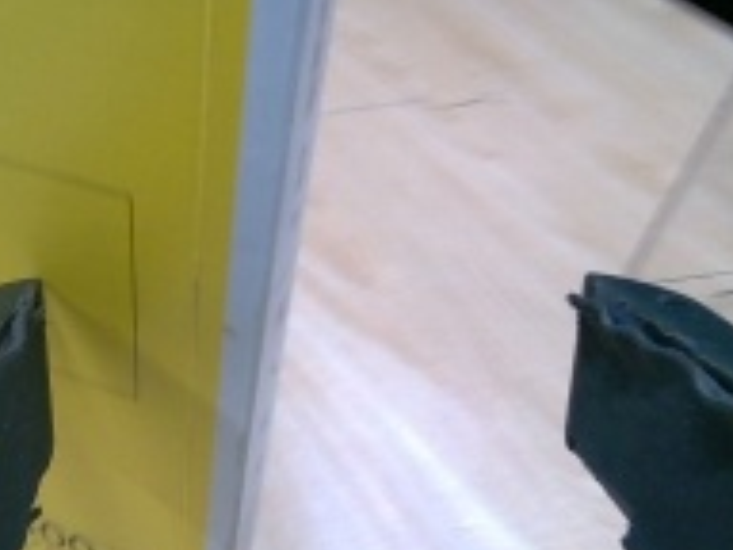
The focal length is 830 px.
(1) The point at 689,429 is it farther from camera than the point at 395,192?
Solution: No
(2) For the point at 582,273 and the point at 658,231, which is farther from the camera?
Solution: The point at 582,273 is farther.
(3) Compute the depth of the point at 314,452 in camera coordinates.
Solution: It's about 246 mm away.
(4) How far are the point at 395,192 and the point at 689,429 from each other?
Solution: I'd say 279 mm.
